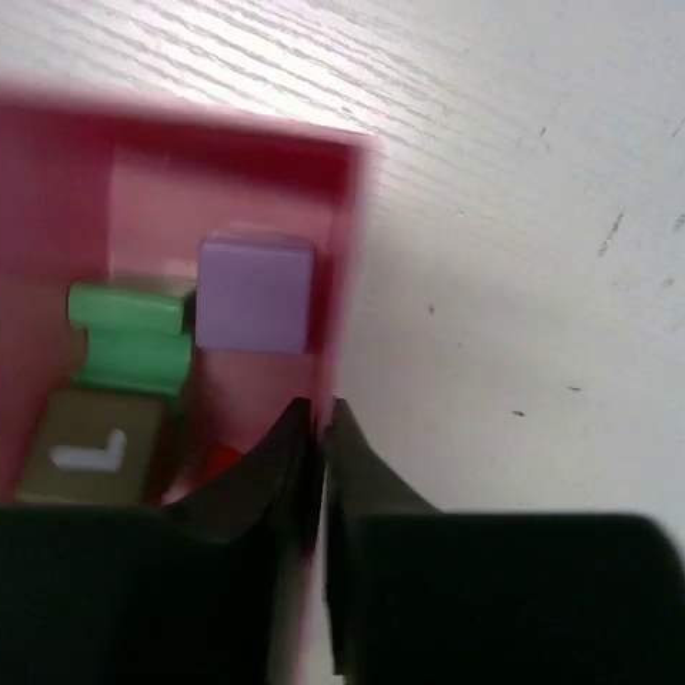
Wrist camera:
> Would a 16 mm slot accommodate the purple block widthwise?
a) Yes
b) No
b) No
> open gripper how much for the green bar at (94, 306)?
11 mm
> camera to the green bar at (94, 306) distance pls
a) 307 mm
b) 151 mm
b) 151 mm
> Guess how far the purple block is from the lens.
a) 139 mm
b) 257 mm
a) 139 mm
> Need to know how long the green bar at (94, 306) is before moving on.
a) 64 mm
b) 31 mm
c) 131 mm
b) 31 mm
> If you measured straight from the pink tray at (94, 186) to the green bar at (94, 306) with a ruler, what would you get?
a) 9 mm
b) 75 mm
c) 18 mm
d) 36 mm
d) 36 mm
